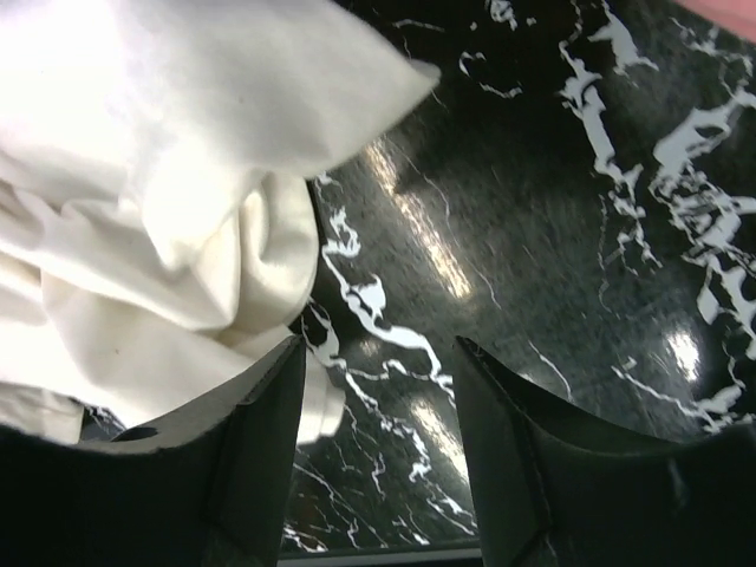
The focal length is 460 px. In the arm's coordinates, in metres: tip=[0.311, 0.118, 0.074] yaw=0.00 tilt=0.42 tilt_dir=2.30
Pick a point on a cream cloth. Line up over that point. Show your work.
Cream cloth: pixel (167, 124)
Spot straight below the gripper: (421, 258)
Error right in the picture ≈ -0.079 m
Error up in the picture ≈ 0.061 m
Picture right, in the arm's axes = (cos(yaw), sin(yaw)) = (cos(0.00), sin(0.00)) = (1.000, 0.000)
Picture up, in the arm's axes = (-sin(yaw), cos(yaw)) = (0.000, 1.000)
Move = error right × picture right + error up × picture up = -0.079 × (1.000, 0.000) + 0.061 × (0.000, 1.000) = (-0.079, 0.061) m
Target = tip + move = (0.311, 0.118) + (-0.079, 0.061) = (0.232, 0.179) m
Length of the move = √((-0.079)² + 0.061²) = 0.100 m
Lined up already (within 0.02 m)? 0.100 ≥ 0.02, so no
